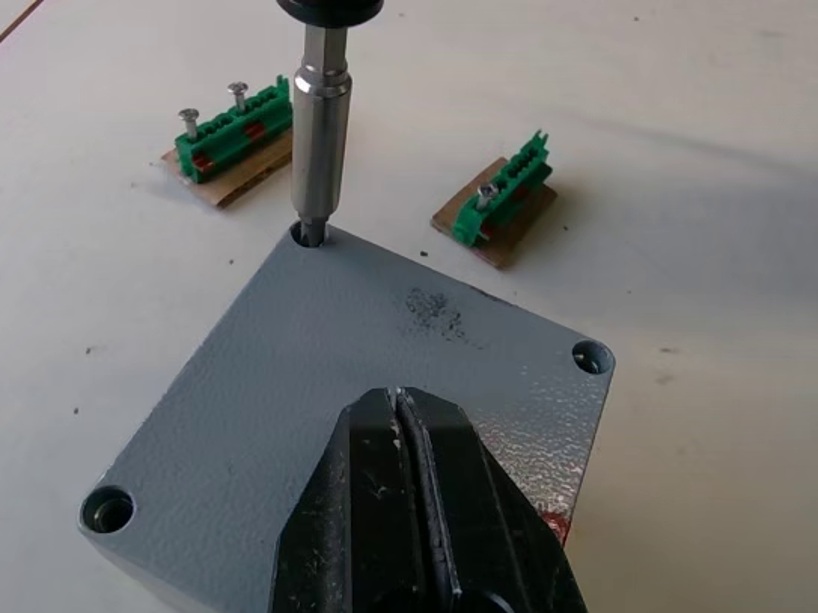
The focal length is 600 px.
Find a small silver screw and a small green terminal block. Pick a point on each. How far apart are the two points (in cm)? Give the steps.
Small silver screw: pixel (237, 89), depth ≈ 19.5 cm
Small green terminal block: pixel (497, 199), depth ≈ 19.1 cm
Gap across the image ≈ 9.3 cm
Depth gap = 19.5 - 19.1 = 0.4 cm
Distance = √(gap across the image² + depth gap²) = √(9.3² + 0.4²) = 9.3 cm
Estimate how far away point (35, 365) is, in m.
0.165
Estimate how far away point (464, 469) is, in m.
0.073
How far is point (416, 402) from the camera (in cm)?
9.8
